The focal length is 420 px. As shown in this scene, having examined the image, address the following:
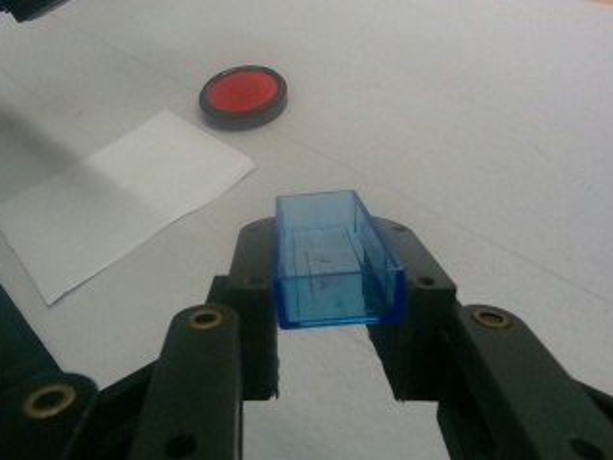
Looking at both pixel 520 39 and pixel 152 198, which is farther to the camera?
pixel 520 39

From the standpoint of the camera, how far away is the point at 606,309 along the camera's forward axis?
20.3 cm

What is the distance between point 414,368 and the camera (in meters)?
0.08

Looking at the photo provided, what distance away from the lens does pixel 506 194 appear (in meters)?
0.25

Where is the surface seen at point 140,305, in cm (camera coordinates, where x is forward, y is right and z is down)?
(22.2, -9.0, 4.1)

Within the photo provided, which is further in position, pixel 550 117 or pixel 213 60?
pixel 213 60

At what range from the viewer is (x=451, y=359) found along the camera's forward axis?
7.5 centimetres

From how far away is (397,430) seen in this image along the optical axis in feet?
0.58

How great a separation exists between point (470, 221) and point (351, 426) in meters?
0.13

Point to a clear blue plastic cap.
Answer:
(330, 259)

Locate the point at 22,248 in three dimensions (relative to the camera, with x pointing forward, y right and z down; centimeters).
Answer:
(25.1, -17.9, 1.2)

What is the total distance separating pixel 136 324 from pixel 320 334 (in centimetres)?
9.7

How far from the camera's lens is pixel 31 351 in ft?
0.75

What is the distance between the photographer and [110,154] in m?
0.30

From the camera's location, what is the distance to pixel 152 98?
34.3 cm

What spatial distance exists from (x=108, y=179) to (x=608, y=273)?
11.98 inches

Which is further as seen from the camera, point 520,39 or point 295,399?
point 520,39

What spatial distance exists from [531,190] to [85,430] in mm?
262
